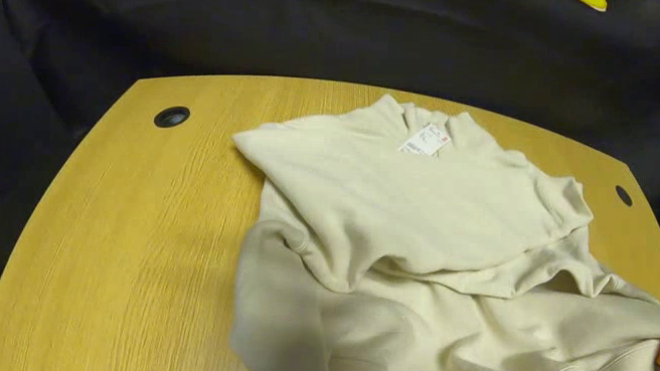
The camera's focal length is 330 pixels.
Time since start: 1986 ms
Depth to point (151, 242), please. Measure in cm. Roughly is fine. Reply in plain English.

Estimated at 23 cm.

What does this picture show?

A cream-coloured garment with a white tag lies crumpled on a wooden table in front of a dark backdrop.

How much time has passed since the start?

1986 ms

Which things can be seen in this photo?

Garment, tag, wooden table, dark backdrop

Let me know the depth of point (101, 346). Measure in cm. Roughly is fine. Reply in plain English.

Close to 16 cm.

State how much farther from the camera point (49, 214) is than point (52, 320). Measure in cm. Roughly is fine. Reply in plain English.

About 8 cm.

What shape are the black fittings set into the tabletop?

They are round.

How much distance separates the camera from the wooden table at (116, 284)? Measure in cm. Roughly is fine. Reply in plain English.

Depth: 20 cm.

